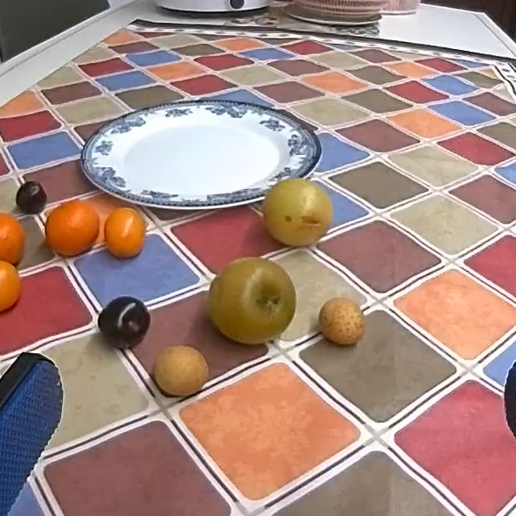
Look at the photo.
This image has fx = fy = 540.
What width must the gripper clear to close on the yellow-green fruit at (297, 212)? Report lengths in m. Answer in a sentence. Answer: For the yellow-green fruit at (297, 212), the width is 0.047 m.
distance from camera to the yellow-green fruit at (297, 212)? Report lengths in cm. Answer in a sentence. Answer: The camera is separated from the yellow-green fruit at (297, 212) by 35.8 cm.
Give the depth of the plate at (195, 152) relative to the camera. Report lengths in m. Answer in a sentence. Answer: Measured from the camera, the plate at (195, 152) is 0.499 m away.
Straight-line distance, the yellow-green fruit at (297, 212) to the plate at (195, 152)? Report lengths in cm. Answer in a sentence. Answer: As the crow flies, the yellow-green fruit at (297, 212) to the plate at (195, 152) is 17.6 cm.
